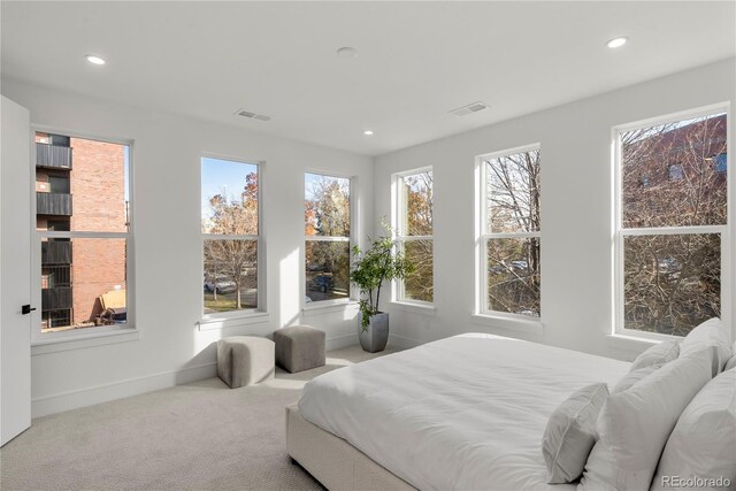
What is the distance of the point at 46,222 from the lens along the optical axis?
10.6 feet

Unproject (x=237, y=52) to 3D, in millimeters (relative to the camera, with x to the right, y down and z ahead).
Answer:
(-875, -1295, 2561)

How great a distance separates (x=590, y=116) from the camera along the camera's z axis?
340cm

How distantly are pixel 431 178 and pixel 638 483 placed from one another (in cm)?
412

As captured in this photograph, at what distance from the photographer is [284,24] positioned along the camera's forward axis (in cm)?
224

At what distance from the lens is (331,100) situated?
3428 millimetres

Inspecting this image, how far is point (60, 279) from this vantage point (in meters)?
3.30

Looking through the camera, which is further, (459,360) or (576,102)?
(576,102)

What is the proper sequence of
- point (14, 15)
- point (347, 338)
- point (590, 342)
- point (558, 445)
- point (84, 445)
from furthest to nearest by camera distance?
point (347, 338) → point (590, 342) → point (84, 445) → point (14, 15) → point (558, 445)

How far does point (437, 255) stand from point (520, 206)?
3.80ft

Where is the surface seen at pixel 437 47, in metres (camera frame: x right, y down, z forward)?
(0.46, -1.30, 2.51)

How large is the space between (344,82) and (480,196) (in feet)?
7.01

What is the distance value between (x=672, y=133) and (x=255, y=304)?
438 centimetres

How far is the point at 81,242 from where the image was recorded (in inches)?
135

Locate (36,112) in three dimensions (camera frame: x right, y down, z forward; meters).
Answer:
(-2.70, -1.08, 3.11)

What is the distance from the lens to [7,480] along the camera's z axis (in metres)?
2.26

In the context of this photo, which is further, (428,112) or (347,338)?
(347,338)

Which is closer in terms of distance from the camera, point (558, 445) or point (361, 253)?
point (558, 445)

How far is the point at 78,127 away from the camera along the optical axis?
10.8ft

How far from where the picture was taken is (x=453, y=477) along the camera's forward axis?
1459 mm

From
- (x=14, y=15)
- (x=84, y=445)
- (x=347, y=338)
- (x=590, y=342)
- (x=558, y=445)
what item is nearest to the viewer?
(x=558, y=445)

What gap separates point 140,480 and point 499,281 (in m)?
3.61

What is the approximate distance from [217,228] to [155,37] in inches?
87.8
